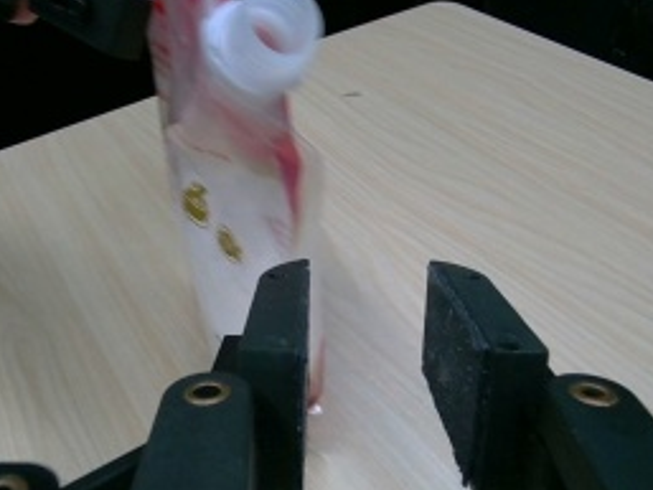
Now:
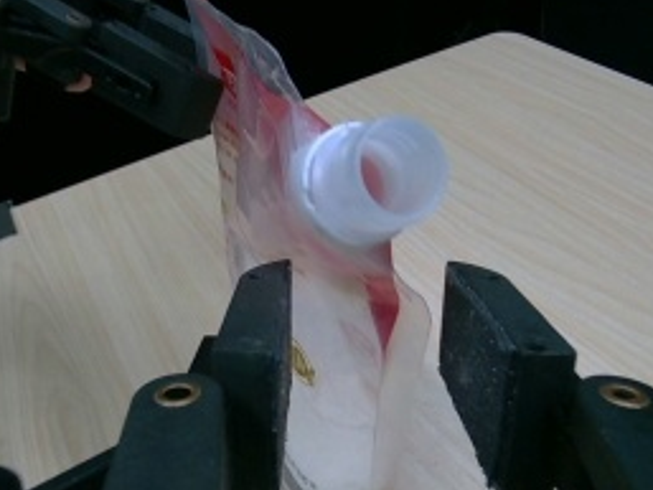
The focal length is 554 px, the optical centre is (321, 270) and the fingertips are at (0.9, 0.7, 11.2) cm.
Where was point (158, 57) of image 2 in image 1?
out of view
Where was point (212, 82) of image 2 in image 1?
[143, 1]
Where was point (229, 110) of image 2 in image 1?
[160, 30]
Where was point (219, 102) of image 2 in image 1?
[150, 23]
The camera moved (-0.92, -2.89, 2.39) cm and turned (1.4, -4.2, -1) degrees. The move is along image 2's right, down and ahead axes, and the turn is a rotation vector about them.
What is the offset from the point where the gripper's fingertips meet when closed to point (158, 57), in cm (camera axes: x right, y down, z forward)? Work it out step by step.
Match in image 1: out of view, so can't triangulate
Depth by eye ≈ 17.3 cm
Right of the camera = (x - centre x) · depth / focal length = (158 - 321) · 17.3 / 554 = -5.1 cm
Down from the camera = (y - centre y) · depth / focal length = (57 - 270) · 17.3 / 554 = -6.7 cm
From the fingertips = (right, down, depth) - fingertips = (-5.1, -6.7, 17.3) - (0.9, 0.7, 11.2) = (-6.0, -7.4, 6.1) cm
Between the fingers? no
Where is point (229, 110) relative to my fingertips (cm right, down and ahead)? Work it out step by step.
Match in image 1: (160, 30)
Lens distortion: small
Corrected for the turn = (160, 30) rotated by (-1.4, 4.2, 1) degrees = (209, 48)
Parallax in y = 48 - 110 = -62 px
Pixels from centre = 48 - 270 = -222 px
Depth = (focal length · move down - pixels from centre · move ahead) / parallax = (554 · (-2.89) - (-222) · 2.39) / (-62) = (-1601.06 - (-530.58)) / (-62) = -1070.48 / (-62) = 17.3 cm
Right of the camera = (x - centre x) · depth / focal length = (229 - 321) · 17.3 / 554 = -2.9 cm
Down from the camera = (y - centre y) · depth / focal length = (110 - 270) · 17.3 / 554 = -5.0 cm
From the fingertips = (right, down, depth) - fingertips = (-2.9, -5.0, 17.3) - (0.9, 0.7, 11.2) = (-3.8, -5.7, 6.1) cm
Between the fingers? no
